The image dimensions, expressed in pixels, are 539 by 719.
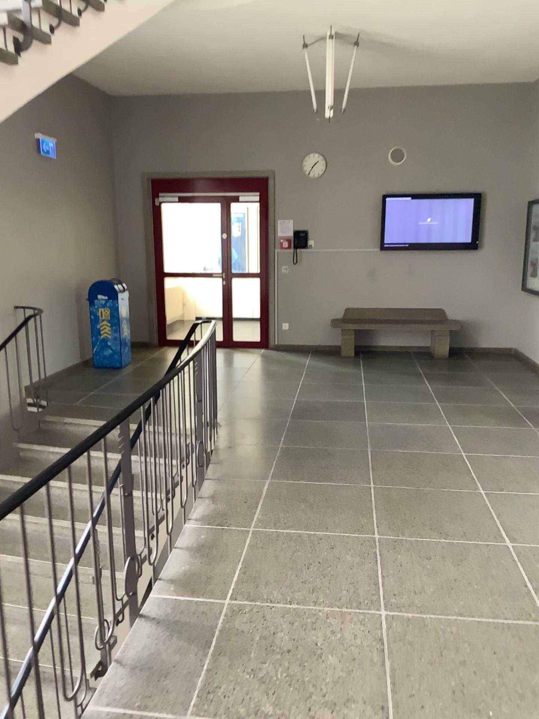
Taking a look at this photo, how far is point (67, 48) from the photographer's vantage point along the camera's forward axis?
3.29m

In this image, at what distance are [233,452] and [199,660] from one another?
2.19 meters

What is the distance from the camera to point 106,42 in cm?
354

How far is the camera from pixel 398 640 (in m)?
2.40

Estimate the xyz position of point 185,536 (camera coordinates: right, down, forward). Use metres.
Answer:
(-0.45, 1.00, 3.23)

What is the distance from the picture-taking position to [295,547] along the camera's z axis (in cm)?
311

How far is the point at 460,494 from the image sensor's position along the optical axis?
3727 millimetres

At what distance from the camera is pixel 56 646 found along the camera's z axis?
2295mm

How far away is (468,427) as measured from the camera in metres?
4.98

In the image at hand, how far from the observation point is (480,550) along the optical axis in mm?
3074

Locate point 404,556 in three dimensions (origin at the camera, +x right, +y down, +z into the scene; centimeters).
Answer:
(69, 103, 303)

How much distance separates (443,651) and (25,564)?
1.82m

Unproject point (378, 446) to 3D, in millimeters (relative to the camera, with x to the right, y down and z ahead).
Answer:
(841, 722, 4559)

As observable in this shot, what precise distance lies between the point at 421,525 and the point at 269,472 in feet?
3.73

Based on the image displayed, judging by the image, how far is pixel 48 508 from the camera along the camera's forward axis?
8.07 ft

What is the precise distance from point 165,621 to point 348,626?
77 cm

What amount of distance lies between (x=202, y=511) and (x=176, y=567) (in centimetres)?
59
